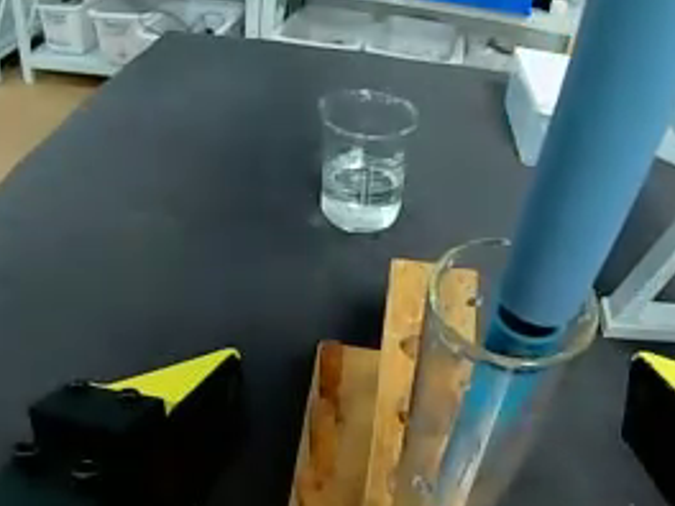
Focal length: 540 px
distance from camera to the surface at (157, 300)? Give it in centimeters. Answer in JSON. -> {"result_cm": 32.7}
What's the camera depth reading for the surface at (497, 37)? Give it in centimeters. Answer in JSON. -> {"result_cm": 193.8}
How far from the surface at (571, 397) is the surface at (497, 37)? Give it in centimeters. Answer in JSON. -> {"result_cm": 196.5}
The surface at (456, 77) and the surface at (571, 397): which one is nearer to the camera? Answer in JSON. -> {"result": "surface at (571, 397)"}
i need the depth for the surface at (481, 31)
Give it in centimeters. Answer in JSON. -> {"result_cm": 192.9}
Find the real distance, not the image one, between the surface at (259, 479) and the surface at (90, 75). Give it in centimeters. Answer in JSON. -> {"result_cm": 236.0}
